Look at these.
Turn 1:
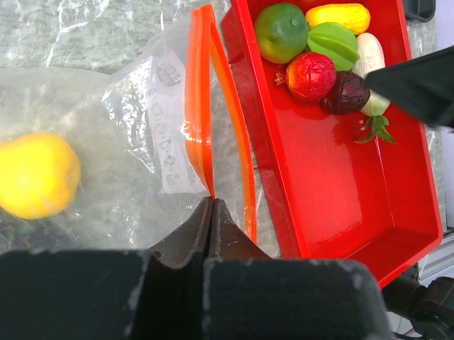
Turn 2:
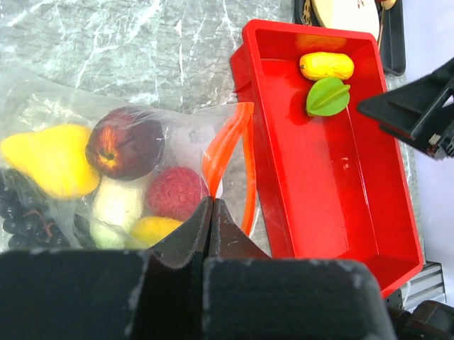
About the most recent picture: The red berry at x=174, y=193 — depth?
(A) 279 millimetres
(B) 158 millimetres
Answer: (A)
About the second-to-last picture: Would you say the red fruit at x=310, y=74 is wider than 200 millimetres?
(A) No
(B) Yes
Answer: (A)
